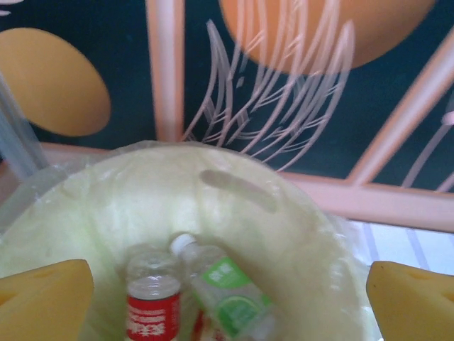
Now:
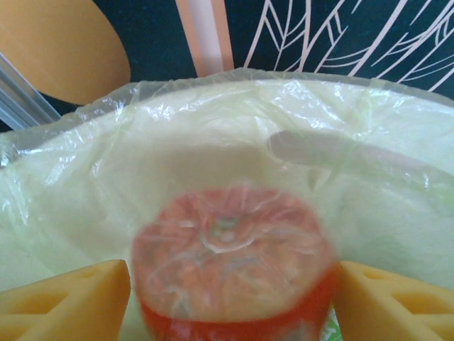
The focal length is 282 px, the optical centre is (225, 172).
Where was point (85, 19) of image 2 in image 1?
[87, 83]
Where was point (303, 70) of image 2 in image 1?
[225, 136]
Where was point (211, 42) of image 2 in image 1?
[170, 112]
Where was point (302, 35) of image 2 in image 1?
[224, 118]
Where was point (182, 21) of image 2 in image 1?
[154, 97]
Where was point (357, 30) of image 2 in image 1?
[255, 120]
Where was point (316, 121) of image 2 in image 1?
[222, 167]
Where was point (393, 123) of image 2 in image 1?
[250, 171]
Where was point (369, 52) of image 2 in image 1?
[262, 133]
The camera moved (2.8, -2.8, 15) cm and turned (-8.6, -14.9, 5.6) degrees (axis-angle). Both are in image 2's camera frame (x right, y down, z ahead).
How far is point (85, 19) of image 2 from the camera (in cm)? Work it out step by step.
Same point in image 1: (87, 83)
Lens distortion: small
With the camera's turn undone = (87, 83) rotated by (8.6, 14.9, -5.6) degrees = (155, 55)
Disparity in x = 155 - 85 = 70 px
Pixels from centre = 155 - 225 = -70 px
Depth = (focal length · move right - pixels from centre · move ahead) / disparity = (282 · 2.8 - (-70) · 15) / 70 = (789.6 - (-1050)) / 70 = 1839.6 / 70 = 26.3 cm
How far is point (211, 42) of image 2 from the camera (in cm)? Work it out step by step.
Same point in image 1: (170, 112)
Lens distortion: small
With the camera's turn undone = (170, 112) rotated by (8.6, 14.9, -5.6) degrees = (235, 70)
Disparity in y = 70 - 42 = 28 px
Pixels from centre = 70 - 172 = -102 px
Depth = (focal length · move down - pixels from centre · move ahead) / disparity = (282 · (-2.8) - (-102) · 15) / 28 = (-789.6 - (-1530)) / 28 = 740.4 / 28 = 26.4 cm
